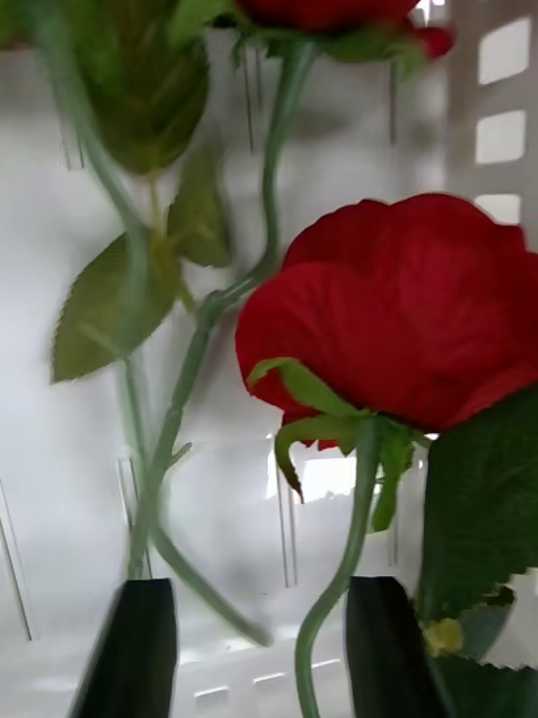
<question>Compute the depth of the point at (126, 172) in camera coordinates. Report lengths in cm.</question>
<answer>approx. 16.2 centimeters</answer>
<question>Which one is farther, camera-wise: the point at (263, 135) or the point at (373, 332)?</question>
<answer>the point at (263, 135)</answer>
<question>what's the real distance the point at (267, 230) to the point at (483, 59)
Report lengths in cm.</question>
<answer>approx. 8.6 centimeters</answer>
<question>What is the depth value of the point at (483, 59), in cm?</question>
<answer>approx. 15.9 centimeters</answer>
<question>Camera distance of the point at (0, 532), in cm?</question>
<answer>approx. 19.2 centimeters</answer>
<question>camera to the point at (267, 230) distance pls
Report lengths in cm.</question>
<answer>approx. 17.9 centimeters</answer>
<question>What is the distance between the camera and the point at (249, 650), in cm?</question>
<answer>approx. 22.1 centimeters</answer>
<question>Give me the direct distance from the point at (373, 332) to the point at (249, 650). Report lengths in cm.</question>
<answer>approx. 16.5 centimeters</answer>
